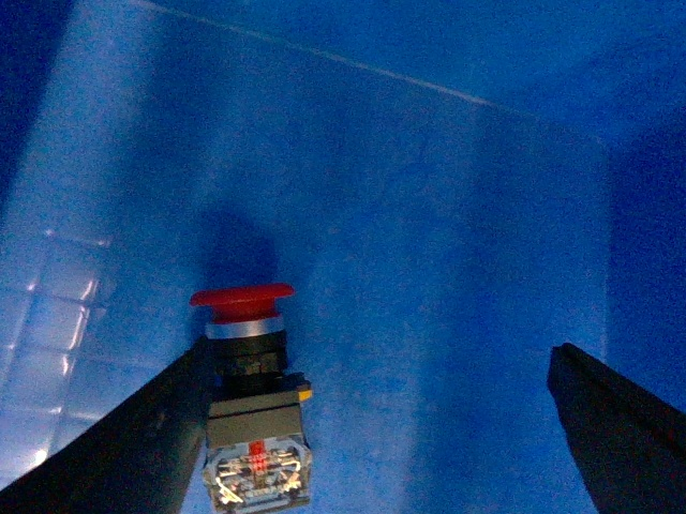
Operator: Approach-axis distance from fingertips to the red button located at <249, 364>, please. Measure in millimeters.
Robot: 38mm.
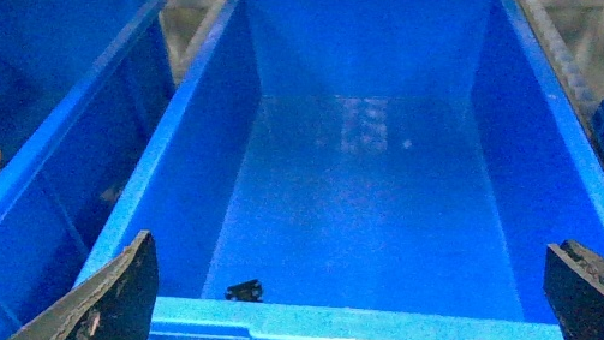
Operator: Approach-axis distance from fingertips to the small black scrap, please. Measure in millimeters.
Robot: 266mm.
